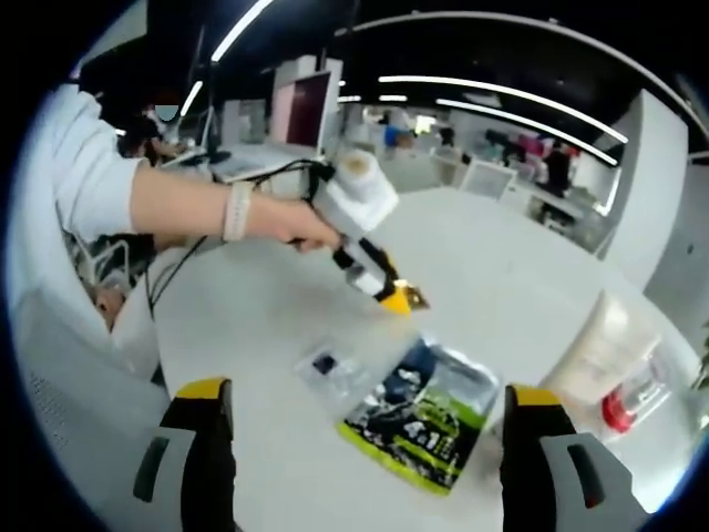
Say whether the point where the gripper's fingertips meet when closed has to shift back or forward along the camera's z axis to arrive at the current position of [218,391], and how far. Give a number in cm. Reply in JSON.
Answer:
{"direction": "back", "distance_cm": 4.9}

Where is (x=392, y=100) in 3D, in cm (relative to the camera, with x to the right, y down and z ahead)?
(44.9, -327.3, 346.7)

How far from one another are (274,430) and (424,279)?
1.021 ft

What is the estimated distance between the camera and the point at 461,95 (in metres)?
2.872

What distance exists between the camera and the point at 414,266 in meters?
0.413

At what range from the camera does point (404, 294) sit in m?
0.327

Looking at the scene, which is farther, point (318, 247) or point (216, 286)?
point (216, 286)

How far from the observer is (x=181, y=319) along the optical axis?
0.818 feet

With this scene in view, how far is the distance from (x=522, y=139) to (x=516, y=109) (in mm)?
557

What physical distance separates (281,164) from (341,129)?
11.956 feet

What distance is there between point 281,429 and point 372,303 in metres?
0.204

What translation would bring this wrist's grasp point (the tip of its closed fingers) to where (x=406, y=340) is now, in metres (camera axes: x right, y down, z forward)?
(0.034, 0.023, 0.148)

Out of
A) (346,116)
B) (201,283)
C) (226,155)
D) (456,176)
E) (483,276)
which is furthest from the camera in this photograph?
(346,116)

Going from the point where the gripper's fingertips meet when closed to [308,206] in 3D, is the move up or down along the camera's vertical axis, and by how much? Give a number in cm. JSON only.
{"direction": "up", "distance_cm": 12.6}

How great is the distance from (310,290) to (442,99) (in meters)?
4.335

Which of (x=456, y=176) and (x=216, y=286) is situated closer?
(x=216, y=286)

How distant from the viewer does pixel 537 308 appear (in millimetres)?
345

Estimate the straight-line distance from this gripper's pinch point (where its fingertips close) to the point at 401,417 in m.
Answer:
0.103

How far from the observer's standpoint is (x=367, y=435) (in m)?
0.177

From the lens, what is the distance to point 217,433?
57 millimetres

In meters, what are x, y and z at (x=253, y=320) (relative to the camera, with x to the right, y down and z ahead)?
(-0.148, 0.057, 0.273)

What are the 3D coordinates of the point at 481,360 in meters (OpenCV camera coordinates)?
(0.139, 0.104, 0.254)

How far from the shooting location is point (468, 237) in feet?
1.811

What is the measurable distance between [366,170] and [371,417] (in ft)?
0.738

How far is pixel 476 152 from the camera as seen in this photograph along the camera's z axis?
10.318ft

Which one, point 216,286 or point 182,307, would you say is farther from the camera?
point 216,286

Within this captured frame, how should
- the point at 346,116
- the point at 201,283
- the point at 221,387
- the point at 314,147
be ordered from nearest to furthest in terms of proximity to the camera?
1. the point at 221,387
2. the point at 201,283
3. the point at 314,147
4. the point at 346,116
